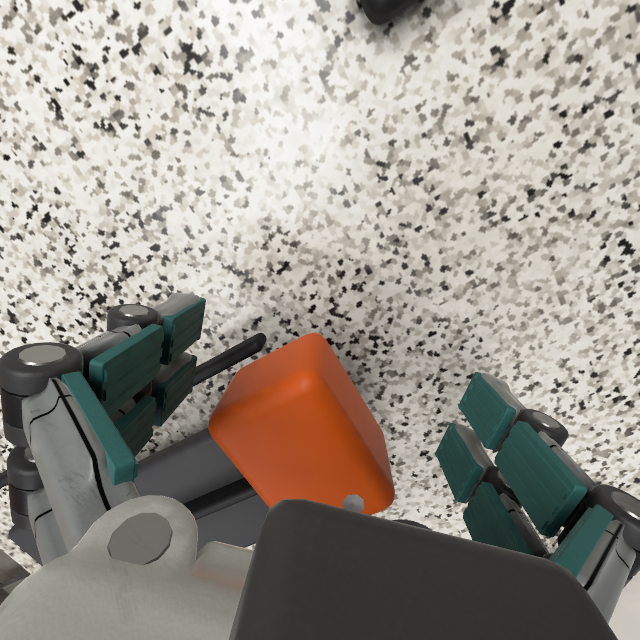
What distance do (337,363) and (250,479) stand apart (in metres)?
0.062

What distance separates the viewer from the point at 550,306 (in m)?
0.197

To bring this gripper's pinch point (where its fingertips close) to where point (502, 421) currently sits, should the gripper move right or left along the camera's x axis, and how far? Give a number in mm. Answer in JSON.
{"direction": "right", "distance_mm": 63}

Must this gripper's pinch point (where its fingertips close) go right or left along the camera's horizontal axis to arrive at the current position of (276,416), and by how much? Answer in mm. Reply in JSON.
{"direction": "left", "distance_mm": 20}

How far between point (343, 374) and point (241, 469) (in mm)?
60

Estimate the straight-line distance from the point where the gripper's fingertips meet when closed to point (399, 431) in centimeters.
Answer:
11.5

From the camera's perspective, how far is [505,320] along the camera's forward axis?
7.94 inches

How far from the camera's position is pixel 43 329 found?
22.2 cm

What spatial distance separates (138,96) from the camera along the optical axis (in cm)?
17.1

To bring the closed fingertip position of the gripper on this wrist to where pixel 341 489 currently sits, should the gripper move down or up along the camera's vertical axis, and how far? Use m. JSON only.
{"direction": "down", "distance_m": 0.041}

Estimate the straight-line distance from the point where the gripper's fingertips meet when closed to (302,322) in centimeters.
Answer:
6.9

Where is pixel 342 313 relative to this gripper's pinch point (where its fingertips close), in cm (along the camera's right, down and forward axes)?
(1.1, -3.2, 5.9)

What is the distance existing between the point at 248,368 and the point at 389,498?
8.5 cm

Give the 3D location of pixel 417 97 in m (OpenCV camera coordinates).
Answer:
(0.050, -0.114, 0.165)

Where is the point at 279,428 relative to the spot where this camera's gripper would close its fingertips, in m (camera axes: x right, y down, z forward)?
(-0.019, 0.014, -0.024)

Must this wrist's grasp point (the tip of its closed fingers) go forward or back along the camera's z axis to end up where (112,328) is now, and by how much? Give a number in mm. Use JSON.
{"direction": "back", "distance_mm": 46}

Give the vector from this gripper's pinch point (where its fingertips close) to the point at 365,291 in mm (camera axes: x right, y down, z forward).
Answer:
(24, -46, 53)

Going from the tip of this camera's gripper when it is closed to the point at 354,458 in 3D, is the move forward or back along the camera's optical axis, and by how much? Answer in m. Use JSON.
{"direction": "back", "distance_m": 0.020}

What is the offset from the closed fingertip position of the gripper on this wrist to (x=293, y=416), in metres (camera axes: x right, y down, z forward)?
(-0.014, 0.008, -0.026)

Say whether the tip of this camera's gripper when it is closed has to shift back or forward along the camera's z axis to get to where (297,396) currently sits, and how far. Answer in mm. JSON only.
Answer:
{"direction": "back", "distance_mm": 29}
